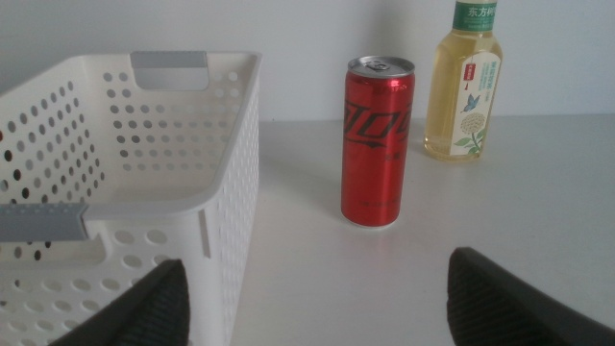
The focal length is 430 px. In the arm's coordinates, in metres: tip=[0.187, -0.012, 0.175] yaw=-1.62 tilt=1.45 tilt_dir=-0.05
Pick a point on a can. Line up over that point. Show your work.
Can: pixel (378, 139)
Spot straight below the gripper: below the picture
Gap right in the picture ≈ 0.054 m
Gap up in the picture ≈ 0.230 m
Picture right, in the arm's axes = (cos(yaw), sin(yaw)) = (cos(-1.62), sin(-1.62)) = (-0.049, -0.999)
Picture up, in the arm's axes = (-sin(yaw), cos(yaw)) = (0.999, -0.049)
Move = gap right * picture right + gap up * picture up = 0.054 * (-0.049, -0.999) + 0.230 * (0.999, -0.049) = (0.227, -0.065) m
Target = tip + move = (0.187, -0.012) + (0.227, -0.065) = (0.414, -0.077) m
Length of the move = sqrt(0.227^2 + (-0.065)^2) = 0.236 m
Already lined up (within 0.02 m)? 0.236 >= 0.02, so no
